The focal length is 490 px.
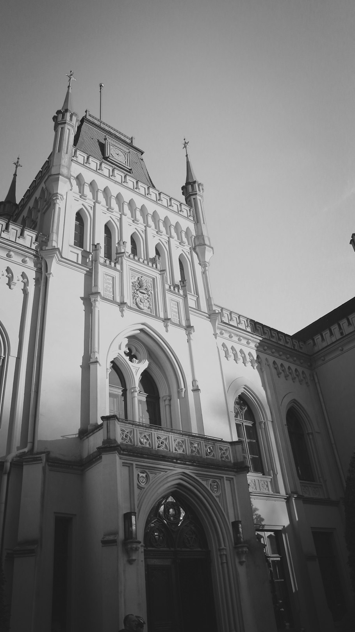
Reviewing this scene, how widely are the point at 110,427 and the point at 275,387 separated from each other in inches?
415

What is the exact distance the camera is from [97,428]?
12.7 metres

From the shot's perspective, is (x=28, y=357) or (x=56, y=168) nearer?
(x=28, y=357)

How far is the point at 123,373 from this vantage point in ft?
52.6

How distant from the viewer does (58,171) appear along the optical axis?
18123mm

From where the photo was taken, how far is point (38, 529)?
1134cm

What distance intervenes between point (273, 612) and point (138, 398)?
23.2ft

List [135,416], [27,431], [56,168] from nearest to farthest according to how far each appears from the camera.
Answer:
[27,431] → [135,416] → [56,168]

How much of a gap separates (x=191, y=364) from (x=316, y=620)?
913 centimetres

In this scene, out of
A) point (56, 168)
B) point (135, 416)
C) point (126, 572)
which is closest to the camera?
point (126, 572)

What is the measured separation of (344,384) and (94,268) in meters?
12.4

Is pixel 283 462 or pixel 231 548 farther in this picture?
pixel 283 462

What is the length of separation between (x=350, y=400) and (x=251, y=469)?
19.8 ft

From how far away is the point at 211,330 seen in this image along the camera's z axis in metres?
19.5

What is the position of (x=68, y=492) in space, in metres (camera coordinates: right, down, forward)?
(-2.75, 4.44, 12.47)

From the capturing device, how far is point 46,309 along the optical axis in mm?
14809

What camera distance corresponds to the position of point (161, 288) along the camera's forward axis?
1852 cm

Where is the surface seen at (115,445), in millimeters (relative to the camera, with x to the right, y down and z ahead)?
(-1494, 3103, 11875)

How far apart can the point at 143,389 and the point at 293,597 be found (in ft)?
26.9

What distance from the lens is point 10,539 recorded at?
11.3 meters

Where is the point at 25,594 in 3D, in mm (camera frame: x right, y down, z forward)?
(-3250, 5967, 10669)

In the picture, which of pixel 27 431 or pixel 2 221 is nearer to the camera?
pixel 27 431

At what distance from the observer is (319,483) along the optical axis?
2005cm
